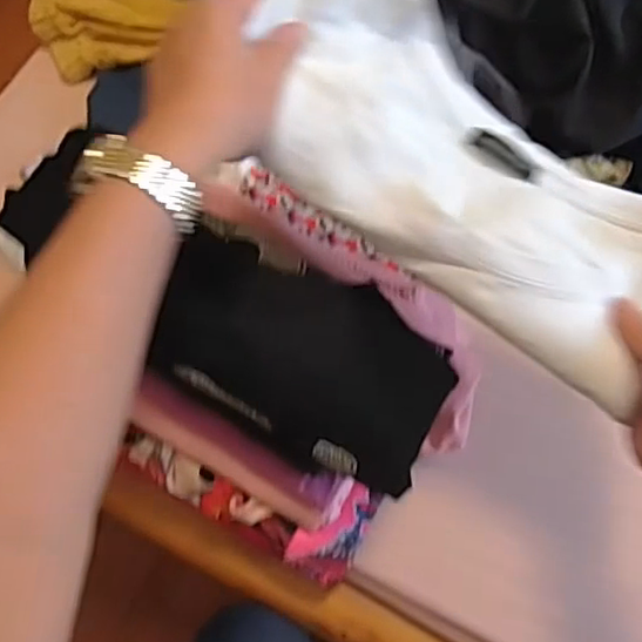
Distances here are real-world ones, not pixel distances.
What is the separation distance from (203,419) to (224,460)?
4.0 cm

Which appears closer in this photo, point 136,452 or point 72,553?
point 72,553

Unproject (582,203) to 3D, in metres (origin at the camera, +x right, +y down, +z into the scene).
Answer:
(0.182, -0.081, 0.507)

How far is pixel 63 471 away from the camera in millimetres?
337

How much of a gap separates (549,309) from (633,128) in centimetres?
34.0

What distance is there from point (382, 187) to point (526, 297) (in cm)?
11.9

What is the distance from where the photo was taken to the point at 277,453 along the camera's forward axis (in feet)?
1.960

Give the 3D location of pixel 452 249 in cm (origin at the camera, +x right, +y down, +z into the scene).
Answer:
(8.5, -4.6, 47.6)

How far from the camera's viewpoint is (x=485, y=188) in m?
0.499

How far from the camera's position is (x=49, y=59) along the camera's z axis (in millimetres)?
869

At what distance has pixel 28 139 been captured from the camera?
852 millimetres

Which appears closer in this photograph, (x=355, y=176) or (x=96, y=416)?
(x=96, y=416)

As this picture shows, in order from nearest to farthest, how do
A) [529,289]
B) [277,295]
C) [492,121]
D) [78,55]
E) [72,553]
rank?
[72,553] < [529,289] < [492,121] < [277,295] < [78,55]

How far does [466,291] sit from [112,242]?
0.229m

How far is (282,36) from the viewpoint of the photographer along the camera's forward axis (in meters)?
0.478

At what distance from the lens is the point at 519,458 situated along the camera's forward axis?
2.187 ft

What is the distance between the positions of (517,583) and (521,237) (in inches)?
13.36

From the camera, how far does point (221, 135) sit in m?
0.443

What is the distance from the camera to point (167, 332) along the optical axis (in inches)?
23.54

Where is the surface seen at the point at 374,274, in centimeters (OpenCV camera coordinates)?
(4.8, -4.2, 65.6)

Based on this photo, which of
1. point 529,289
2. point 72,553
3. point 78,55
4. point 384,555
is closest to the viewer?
point 72,553

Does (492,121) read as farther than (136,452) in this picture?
No

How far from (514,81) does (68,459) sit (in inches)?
22.03
